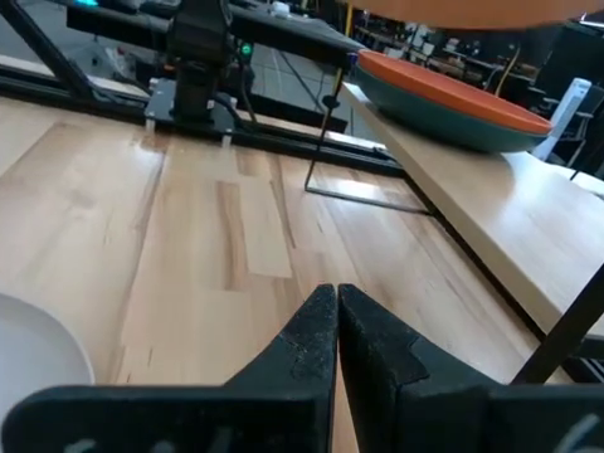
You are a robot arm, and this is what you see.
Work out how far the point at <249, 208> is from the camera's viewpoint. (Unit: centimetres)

Roughly 46.5 cm.

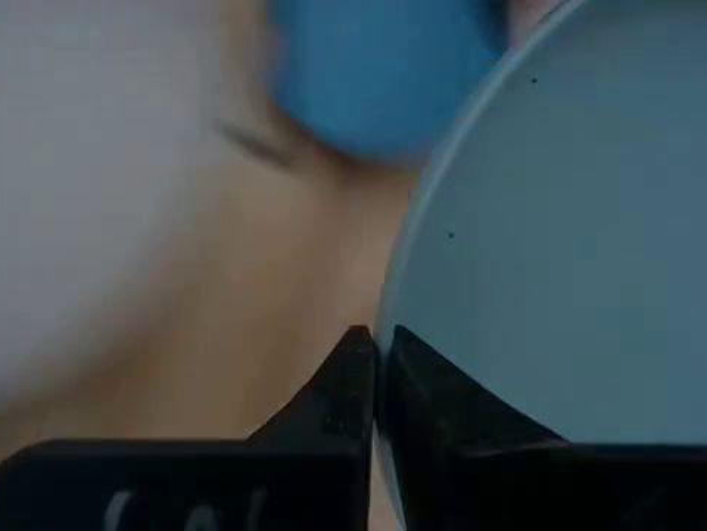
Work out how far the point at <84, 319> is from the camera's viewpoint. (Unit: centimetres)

Roughly 30.4 cm.

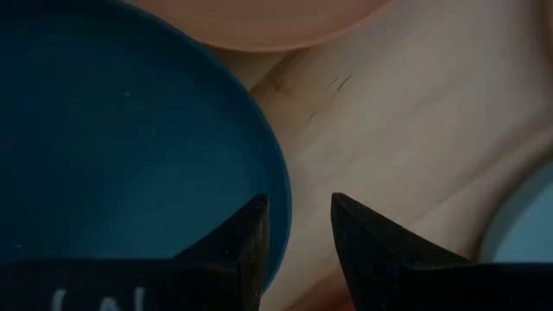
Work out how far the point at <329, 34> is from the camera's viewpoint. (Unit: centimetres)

Roughly 13.8 cm.

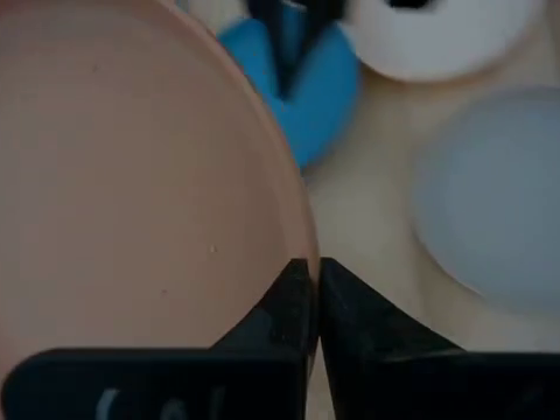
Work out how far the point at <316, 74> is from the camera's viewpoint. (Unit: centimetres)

Roughly 39.2 cm.

